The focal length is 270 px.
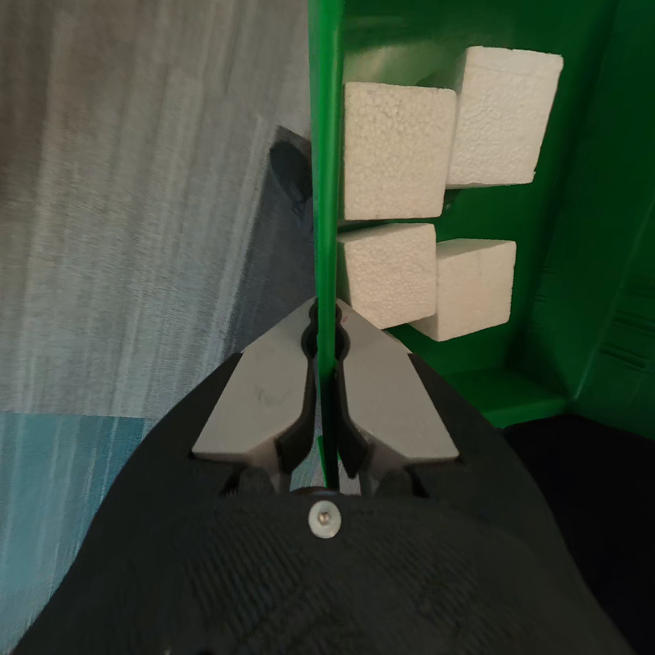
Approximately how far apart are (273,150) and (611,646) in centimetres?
91.3

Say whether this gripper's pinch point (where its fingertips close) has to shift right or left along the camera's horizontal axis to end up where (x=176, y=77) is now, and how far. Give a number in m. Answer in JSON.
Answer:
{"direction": "left", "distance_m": 0.360}

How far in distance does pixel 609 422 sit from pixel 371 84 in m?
0.25

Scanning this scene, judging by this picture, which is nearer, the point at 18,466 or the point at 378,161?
the point at 378,161

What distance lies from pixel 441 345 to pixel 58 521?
121.8 cm

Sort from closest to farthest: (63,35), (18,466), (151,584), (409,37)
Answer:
(151,584)
(409,37)
(63,35)
(18,466)

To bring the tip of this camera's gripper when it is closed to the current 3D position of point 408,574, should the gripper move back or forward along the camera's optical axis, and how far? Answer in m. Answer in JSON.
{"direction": "back", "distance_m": 0.109}

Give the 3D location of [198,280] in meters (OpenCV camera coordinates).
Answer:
(-0.370, -0.135, 0.785)

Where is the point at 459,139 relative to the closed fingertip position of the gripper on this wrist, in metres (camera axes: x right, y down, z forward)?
(0.061, -0.071, -0.026)

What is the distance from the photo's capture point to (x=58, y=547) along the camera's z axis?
840mm

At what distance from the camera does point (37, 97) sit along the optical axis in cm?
58.4

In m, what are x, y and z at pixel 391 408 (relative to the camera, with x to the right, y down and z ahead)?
(0.018, 0.022, 0.077)

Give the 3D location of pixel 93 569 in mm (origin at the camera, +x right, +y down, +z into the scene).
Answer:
(-40, 41, 47)

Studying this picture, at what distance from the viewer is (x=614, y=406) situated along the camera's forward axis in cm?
18.3

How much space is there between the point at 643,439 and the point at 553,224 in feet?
0.51

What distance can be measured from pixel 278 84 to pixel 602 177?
0.85 m

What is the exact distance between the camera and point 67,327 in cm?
70.4

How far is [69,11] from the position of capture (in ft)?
1.86

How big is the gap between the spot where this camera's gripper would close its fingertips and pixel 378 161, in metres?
0.07

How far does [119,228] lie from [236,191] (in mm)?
307

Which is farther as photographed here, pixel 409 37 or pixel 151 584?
pixel 409 37

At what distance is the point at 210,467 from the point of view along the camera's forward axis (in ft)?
0.20

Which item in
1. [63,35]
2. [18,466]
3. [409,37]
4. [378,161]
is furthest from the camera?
[18,466]

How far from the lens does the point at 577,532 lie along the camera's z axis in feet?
0.62

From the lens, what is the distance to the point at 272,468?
0.07 metres

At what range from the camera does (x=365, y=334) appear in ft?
0.34
